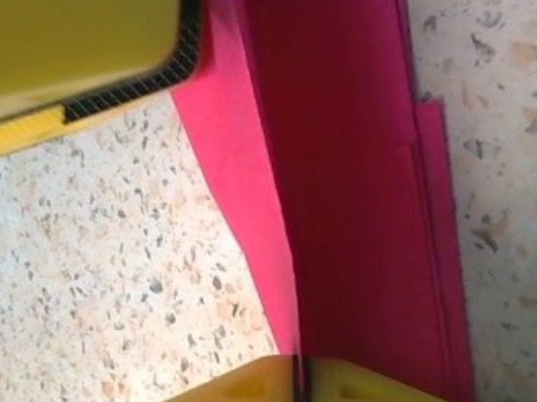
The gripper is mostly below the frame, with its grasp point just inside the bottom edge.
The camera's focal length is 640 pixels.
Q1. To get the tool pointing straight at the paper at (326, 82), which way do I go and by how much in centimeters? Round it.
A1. 0 cm right, 4 cm up

